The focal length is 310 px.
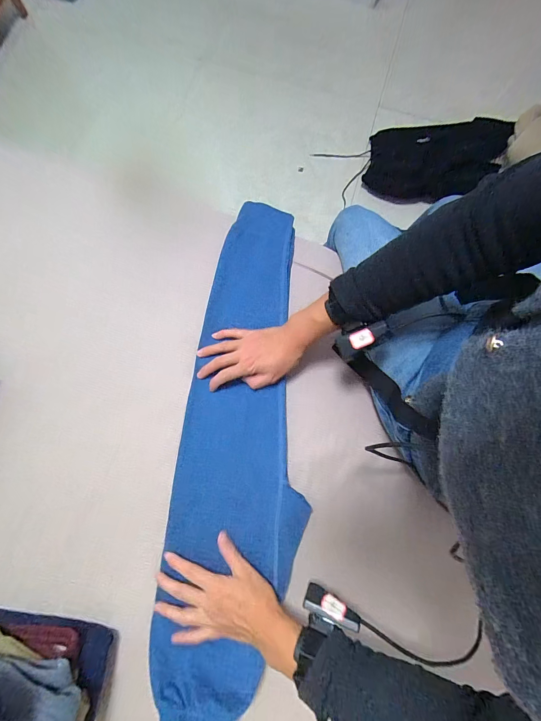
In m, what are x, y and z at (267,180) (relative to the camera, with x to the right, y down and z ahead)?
(-0.011, -0.687, 1.166)

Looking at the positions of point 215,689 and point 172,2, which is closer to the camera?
point 215,689

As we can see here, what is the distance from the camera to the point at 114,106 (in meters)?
1.23

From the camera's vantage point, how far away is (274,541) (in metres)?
0.43

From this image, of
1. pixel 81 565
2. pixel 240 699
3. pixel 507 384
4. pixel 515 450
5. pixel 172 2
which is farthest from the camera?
pixel 172 2

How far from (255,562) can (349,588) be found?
0.457 feet

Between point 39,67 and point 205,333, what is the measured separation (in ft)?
4.37

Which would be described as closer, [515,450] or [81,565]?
[515,450]

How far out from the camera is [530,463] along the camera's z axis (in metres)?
0.18

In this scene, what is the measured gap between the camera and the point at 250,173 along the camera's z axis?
111.5 centimetres

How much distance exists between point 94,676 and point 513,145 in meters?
1.68

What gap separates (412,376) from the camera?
0.43 meters

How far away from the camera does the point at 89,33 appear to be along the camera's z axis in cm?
101.4

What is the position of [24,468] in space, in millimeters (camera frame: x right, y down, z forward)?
(-392, 173, 488)

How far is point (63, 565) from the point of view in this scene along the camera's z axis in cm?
46.0

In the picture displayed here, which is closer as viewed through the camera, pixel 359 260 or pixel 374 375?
pixel 374 375

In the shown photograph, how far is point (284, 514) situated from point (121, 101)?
159.5cm

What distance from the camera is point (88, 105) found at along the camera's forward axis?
1187 mm

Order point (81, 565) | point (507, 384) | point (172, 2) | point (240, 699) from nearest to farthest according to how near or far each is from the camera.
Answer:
point (507, 384)
point (240, 699)
point (81, 565)
point (172, 2)

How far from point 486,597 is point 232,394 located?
374 mm

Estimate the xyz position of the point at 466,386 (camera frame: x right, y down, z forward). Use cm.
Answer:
(15.7, 2.1, 24.3)

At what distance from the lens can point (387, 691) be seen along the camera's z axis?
0.29 metres

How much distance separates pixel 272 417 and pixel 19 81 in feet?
5.03
